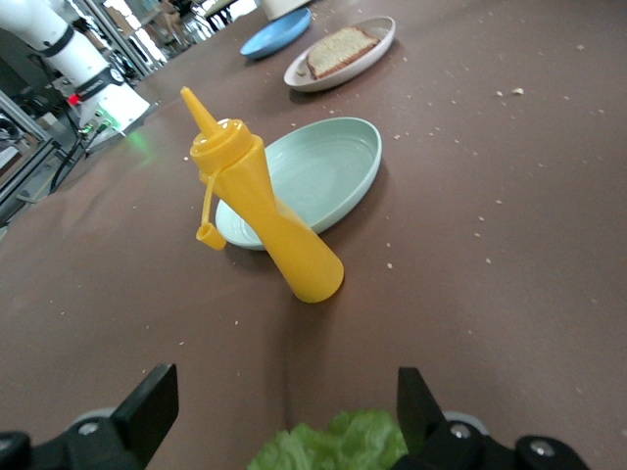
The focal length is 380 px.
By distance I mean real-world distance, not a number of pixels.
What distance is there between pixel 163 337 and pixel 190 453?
131 mm

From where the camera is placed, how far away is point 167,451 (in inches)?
10.79

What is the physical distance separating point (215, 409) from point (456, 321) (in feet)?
0.604

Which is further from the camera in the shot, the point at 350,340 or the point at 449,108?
the point at 449,108

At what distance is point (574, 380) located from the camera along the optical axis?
19.0cm

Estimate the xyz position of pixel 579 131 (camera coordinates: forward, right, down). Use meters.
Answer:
(0.300, 0.210, -0.084)

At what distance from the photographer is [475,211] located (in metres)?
0.293

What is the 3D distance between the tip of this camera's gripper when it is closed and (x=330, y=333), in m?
0.117

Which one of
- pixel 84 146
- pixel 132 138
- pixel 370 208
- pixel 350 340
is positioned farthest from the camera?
pixel 84 146

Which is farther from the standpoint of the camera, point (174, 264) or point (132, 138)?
point (132, 138)

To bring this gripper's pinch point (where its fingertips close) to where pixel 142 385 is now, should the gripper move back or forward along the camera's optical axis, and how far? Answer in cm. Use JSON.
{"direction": "back", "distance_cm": 3.4}

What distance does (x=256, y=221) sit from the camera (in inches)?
9.60

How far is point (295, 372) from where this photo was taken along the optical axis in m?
0.270

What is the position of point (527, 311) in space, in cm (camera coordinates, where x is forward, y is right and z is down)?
(22.3, 12.6, 4.5)

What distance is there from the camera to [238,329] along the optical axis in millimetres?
325

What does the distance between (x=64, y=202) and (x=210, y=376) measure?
2.517ft

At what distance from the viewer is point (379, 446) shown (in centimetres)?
20.3

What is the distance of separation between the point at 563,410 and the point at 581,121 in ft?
0.777

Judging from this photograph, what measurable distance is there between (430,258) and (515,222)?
65mm

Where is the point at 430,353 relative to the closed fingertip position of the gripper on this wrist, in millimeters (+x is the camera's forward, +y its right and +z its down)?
(70, 82, 13)

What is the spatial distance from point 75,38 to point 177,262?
0.855 meters

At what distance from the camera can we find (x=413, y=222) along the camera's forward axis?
31.6 centimetres

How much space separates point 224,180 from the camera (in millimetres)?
222

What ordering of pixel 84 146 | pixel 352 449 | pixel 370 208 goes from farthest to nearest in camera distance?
pixel 84 146 → pixel 370 208 → pixel 352 449

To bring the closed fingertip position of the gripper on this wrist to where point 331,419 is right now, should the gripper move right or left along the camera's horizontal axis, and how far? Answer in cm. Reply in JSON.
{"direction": "right", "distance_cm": 2.0}

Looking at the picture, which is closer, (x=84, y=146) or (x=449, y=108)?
(x=449, y=108)

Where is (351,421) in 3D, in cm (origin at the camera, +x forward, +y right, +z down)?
(22.3, 2.1, 10.9)
